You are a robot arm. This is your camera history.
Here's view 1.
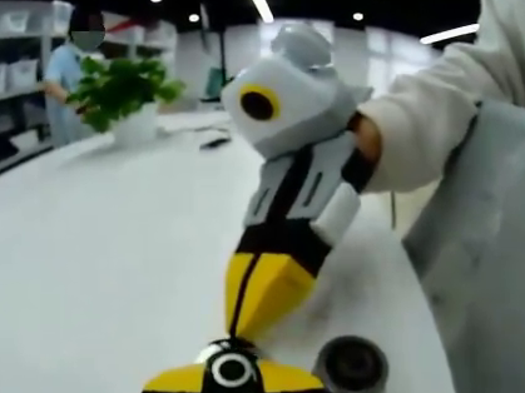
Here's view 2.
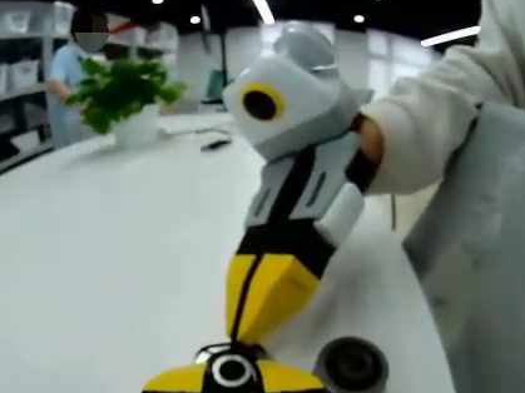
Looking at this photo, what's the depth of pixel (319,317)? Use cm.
17cm, roughly.
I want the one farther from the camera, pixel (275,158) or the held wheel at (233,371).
The farther one is pixel (275,158).
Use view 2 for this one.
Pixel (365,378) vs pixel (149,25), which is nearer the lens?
Pixel (365,378) is closer.
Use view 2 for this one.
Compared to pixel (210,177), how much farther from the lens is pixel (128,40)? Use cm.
Roughly 230cm.
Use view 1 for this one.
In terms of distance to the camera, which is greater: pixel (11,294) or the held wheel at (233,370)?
It's pixel (11,294).
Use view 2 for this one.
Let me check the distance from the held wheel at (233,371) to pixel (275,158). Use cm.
About 15cm apart.
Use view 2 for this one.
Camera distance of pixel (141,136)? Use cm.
Pixel (141,136) sits about 73cm away.
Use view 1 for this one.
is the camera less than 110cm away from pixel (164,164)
Yes.
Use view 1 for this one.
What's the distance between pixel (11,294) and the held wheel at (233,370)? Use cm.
Just about 22cm.
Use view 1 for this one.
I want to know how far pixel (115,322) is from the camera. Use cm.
Estimated at 15cm.
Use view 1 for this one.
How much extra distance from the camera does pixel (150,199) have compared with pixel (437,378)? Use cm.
It's 24cm farther away.
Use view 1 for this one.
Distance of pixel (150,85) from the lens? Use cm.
It's 66cm away.
